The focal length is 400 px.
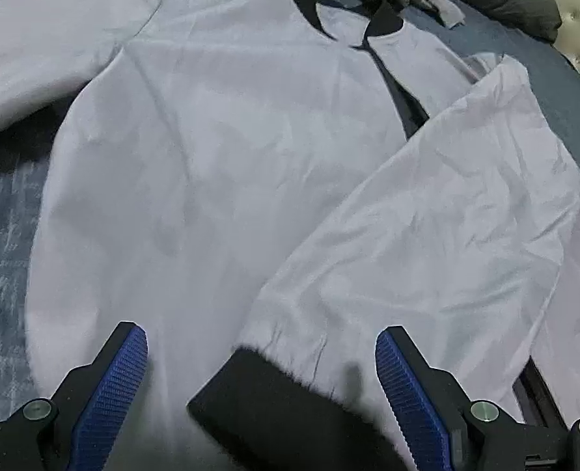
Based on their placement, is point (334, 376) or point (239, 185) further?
point (239, 185)

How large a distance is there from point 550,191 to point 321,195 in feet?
0.85

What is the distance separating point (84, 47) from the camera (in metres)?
0.18

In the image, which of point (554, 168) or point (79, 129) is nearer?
point (79, 129)

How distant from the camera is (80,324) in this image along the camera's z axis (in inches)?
4.59

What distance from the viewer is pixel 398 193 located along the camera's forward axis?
0.25 metres

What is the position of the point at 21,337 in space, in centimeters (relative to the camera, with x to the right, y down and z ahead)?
(-10.6, 4.2, 13.0)

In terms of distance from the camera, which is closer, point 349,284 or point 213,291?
point 213,291

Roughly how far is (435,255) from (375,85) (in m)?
0.15

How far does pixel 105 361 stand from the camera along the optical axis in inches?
3.43

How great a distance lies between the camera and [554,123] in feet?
1.82

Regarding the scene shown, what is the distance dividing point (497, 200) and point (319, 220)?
179 millimetres

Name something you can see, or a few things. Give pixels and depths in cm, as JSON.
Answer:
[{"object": "pale lavender jacket", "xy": [219, 168], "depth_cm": 20.0}]

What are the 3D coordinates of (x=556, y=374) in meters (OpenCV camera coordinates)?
(0.180, 0.094, 0.214)

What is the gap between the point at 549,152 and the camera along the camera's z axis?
367 mm

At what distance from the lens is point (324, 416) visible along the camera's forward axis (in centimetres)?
13.9

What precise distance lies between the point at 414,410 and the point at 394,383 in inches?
0.66

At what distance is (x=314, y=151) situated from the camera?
0.24 meters
